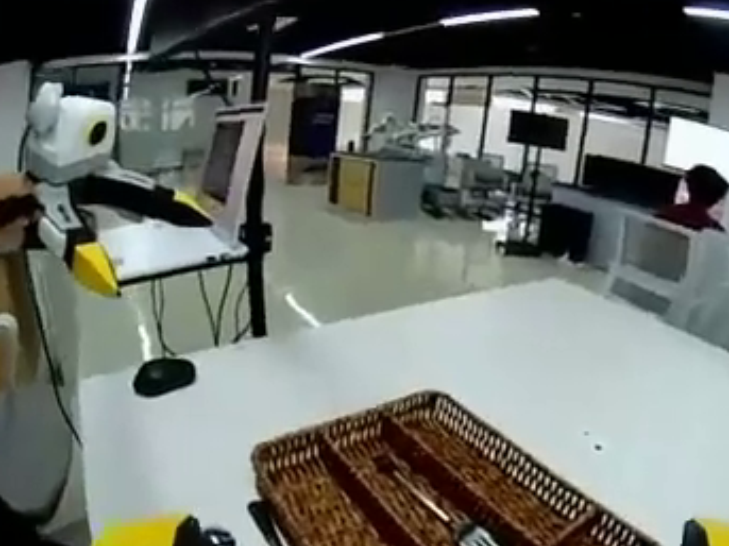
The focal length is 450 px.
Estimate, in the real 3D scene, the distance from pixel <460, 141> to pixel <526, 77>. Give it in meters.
1.43
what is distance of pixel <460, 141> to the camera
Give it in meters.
6.56
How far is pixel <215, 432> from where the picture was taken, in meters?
0.52
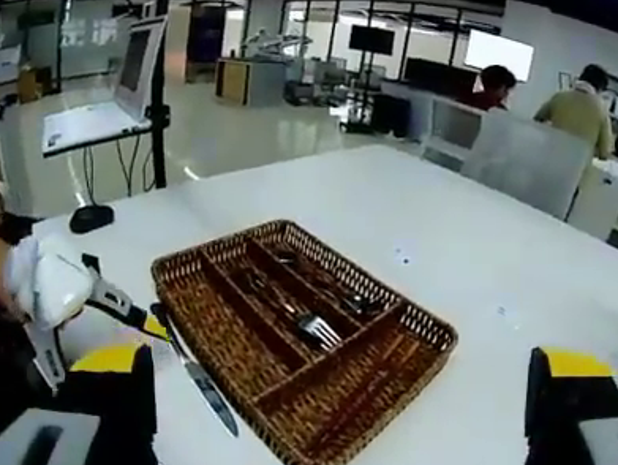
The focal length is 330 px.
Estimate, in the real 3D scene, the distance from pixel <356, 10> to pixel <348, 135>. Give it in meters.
3.09
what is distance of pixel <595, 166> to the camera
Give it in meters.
1.82
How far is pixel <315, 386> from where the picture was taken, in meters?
0.35
